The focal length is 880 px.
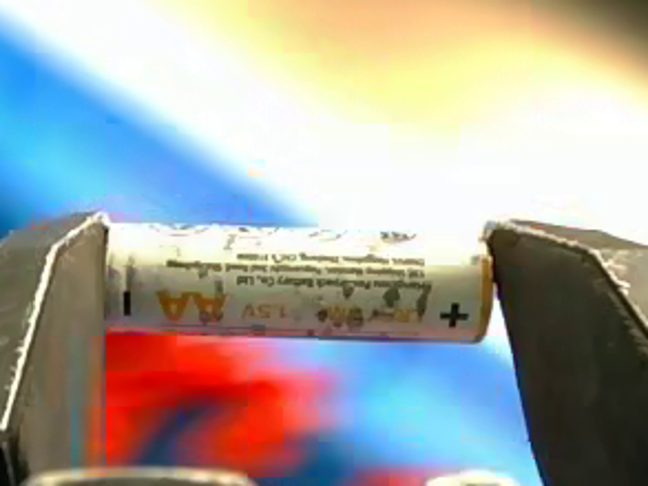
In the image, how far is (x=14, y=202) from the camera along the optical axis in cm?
22.2

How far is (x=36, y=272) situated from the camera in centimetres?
7.8

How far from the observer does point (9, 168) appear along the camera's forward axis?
0.738ft

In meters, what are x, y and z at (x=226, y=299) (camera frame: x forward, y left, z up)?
(0.107, 0.012, -0.007)

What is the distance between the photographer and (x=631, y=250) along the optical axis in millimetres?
84

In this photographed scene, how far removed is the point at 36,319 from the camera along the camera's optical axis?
7.1 centimetres

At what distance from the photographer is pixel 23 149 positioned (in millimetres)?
228

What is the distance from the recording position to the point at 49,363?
7.1 centimetres

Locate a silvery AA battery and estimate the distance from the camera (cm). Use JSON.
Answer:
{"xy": [299, 303], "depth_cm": 10.6}

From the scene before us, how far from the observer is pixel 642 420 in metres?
0.072

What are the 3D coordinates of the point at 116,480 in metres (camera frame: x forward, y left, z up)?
(0.057, 0.014, -0.016)
